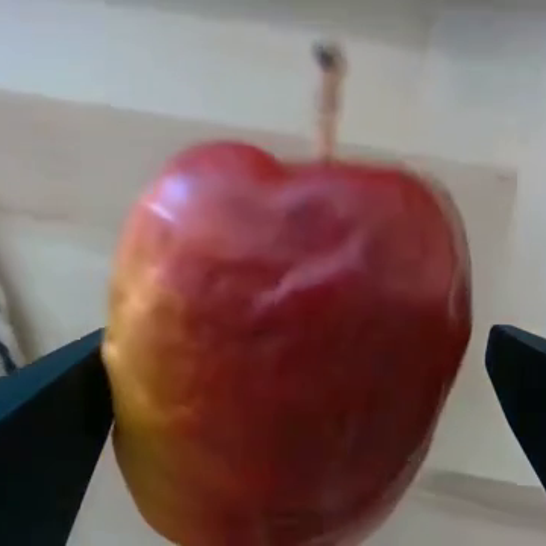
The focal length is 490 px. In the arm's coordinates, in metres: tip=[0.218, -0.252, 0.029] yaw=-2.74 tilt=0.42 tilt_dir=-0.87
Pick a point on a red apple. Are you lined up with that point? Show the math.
Red apple: pixel (290, 328)
Spot straight below the gripper: (321, 358)
Offset right in the picture ≈ -0.004 m
Offset up in the picture ≈ 0.008 m
Picture right, in the arm's axes = (cos(yaw), sin(yaw)) = (cos(-2.74), sin(-2.74)) = (-0.920, -0.391)
Picture up, in the arm's axes = (-sin(yaw), cos(yaw)) = (0.391, -0.920)
Move = offset right × picture right + offset up × picture up = -0.004 × (-0.920, -0.391) + 0.008 × (0.391, -0.920) = (0.007, -0.006) m
Target = tip + move = (0.218, -0.252) + (0.007, -0.006) = (0.225, -0.258) m
Length of the move = √(0.007² + (-0.006)²) = 0.009 m
Lined up (within 0.02 m)? 0.009 < 0.02, so yes
